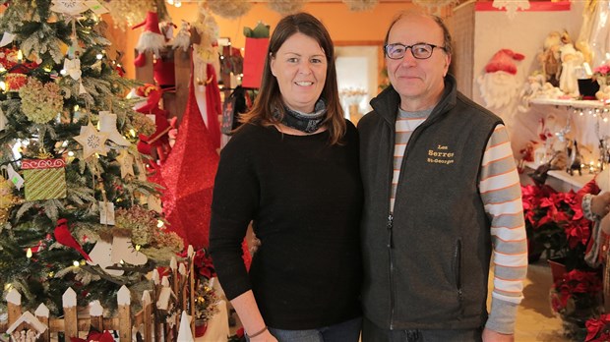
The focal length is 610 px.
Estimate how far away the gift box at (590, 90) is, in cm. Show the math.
Edge pixels: (578, 87), (599, 87)
True span ≈ 14.9 cm
Apparent span = 599 - 578 = 21 px
Depth = focal length · true span / apparent span = 610 · 14.9 / 21 = 432.8 cm
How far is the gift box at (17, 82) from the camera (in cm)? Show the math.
Edge pixels: (4, 80), (27, 80)
True span ≈ 8.1 cm
Apparent span = 27 - 4 = 23 px
Depth = focal length · true span / apparent span = 610 · 8.1 / 23 = 214.8 cm
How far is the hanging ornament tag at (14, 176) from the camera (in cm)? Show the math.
Edge pixels: (6, 167), (22, 186)
True span ≈ 9.0 cm
Apparent span = √((22 - 6)² + (186 - 167)²) = 25 px
Depth = focal length · true span / apparent span = 610 · 9.0 / 25 = 219.6 cm
